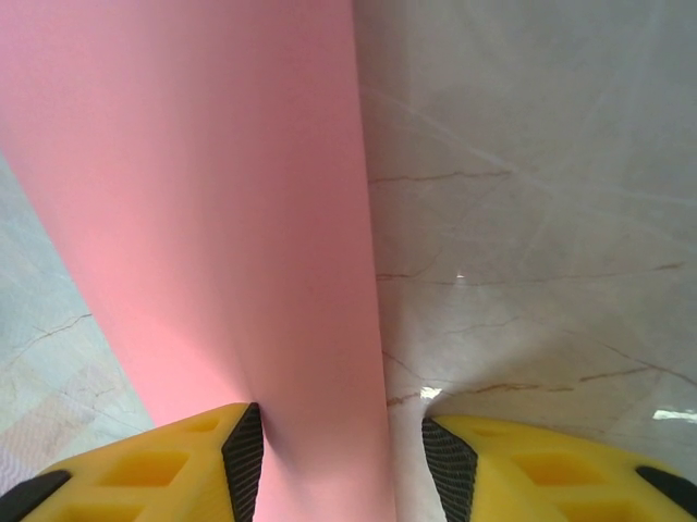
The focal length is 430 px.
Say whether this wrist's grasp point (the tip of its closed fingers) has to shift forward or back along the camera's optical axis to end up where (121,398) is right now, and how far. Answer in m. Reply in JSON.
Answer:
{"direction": "forward", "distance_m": 0.045}

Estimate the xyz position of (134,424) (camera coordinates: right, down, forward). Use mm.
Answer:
(-72, 56, 146)

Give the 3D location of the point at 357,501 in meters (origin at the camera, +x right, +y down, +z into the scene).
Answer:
(0.004, 0.061, 0.108)

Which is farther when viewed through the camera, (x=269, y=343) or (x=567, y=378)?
(x=269, y=343)

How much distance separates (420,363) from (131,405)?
0.108m

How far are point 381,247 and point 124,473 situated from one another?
54 mm

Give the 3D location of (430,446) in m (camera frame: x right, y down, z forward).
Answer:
(0.017, 0.037, 0.085)

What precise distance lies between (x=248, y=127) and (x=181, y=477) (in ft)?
0.170

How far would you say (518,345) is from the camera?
6.4 cm

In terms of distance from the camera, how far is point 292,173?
6.2 centimetres

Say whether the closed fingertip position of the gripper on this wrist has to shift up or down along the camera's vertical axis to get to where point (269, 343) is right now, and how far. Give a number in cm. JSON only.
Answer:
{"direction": "up", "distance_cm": 1.9}

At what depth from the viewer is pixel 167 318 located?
0.099 meters

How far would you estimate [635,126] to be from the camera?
4.4 cm

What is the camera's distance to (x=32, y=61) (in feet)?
0.237

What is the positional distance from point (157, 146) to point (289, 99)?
0.090 ft

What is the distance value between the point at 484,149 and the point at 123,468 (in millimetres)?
71

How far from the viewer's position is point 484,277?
6.0 centimetres

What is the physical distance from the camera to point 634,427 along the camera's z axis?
0.064 meters

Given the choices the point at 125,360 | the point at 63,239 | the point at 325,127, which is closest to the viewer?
the point at 325,127

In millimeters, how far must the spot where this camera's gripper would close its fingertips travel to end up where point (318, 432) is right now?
9

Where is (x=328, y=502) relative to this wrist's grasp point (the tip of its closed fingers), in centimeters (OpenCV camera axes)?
(-0.5, 2.9, 2.1)

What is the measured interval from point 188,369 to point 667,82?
107 millimetres

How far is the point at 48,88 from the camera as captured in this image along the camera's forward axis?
74 mm

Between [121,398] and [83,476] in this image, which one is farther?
[121,398]

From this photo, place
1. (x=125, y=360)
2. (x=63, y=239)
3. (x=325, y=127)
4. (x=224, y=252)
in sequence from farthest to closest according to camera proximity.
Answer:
(x=125, y=360), (x=63, y=239), (x=224, y=252), (x=325, y=127)

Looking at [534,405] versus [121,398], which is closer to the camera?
[534,405]

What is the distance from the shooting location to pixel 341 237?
2.57 inches
